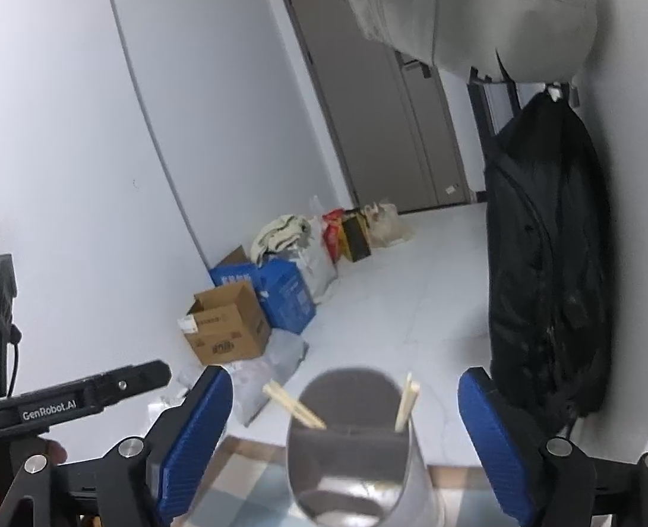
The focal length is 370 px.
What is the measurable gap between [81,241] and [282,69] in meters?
1.771

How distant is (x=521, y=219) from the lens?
31.6 centimetres

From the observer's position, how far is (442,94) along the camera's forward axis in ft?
6.831

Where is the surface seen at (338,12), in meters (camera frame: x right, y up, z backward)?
(0.068, 1.701, -2.060)

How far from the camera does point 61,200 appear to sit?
3.060ft

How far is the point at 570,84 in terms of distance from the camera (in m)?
0.297

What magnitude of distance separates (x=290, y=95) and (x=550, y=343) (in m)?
2.298

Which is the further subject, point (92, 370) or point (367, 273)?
point (367, 273)

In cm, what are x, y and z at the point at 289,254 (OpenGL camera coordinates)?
(-14.9, 3.8, -158.3)

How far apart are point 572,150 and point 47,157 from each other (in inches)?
51.01

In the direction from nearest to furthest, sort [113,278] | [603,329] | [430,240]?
[603,329] < [113,278] < [430,240]

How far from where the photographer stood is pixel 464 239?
73.23 inches

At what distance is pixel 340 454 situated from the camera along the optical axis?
27.8 cm

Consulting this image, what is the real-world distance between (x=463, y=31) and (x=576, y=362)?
1.214ft

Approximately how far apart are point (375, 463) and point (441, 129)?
2.312m

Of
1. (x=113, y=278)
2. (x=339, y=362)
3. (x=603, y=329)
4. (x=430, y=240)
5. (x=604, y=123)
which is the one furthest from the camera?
(x=430, y=240)

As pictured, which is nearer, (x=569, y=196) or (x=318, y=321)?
(x=569, y=196)

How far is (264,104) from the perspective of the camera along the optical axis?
197.7cm

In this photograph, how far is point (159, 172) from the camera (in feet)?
4.281

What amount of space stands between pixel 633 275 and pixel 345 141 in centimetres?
243.5

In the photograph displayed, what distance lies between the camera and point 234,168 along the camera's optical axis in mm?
1712

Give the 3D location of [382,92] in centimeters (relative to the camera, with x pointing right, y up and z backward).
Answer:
(37.5, 114.4, -224.2)

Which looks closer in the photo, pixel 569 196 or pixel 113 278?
pixel 569 196
